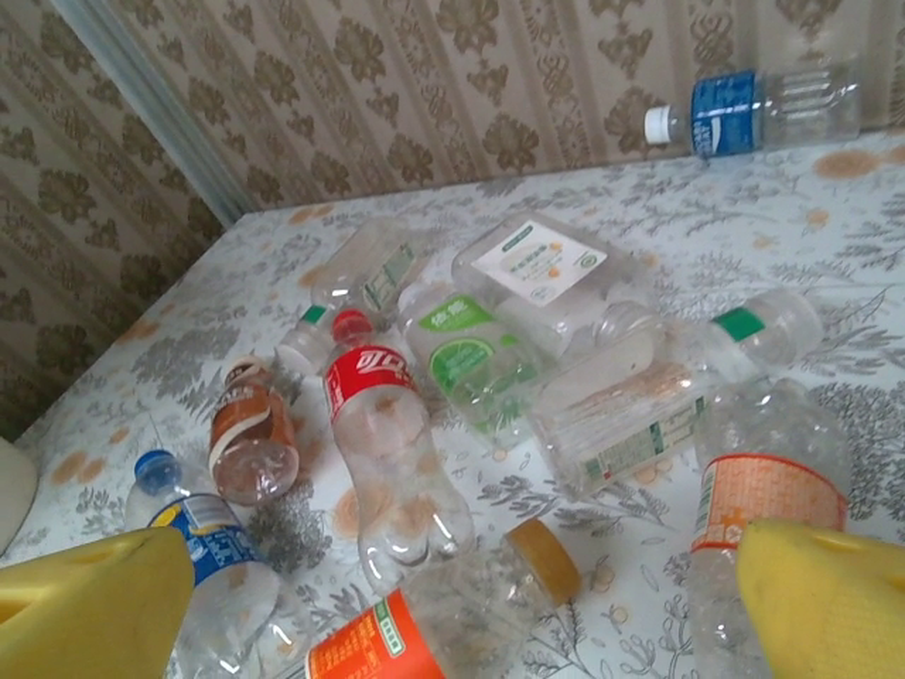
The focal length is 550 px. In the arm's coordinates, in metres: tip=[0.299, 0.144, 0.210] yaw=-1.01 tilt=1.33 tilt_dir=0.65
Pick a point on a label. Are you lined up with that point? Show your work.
Label: pixel (745, 487)
Going straight down, the gripper lands: below the image
Offset right in the image ≈ 0.070 m
Offset up in the image ≈ 0.080 m
Image right, in the arm's axes = (cos(yaw), sin(yaw)) = (cos(-1.01), sin(-1.01)) = (0.532, -0.847)
Image up, in the arm's axes = (-sin(yaw), cos(yaw)) = (0.847, 0.532)
Move = offset right * image right + offset up * image up = 0.070 * (0.532, -0.847) + 0.080 * (0.847, 0.532) = (0.105, -0.017) m
Target = tip + move = (0.299, 0.144) + (0.105, -0.017) = (0.404, 0.127) m
Distance to move = sqrt(0.105^2 + (-0.017)^2) = 0.106 m
Lined up (within 0.02 m)? 0.106 >= 0.02, so no
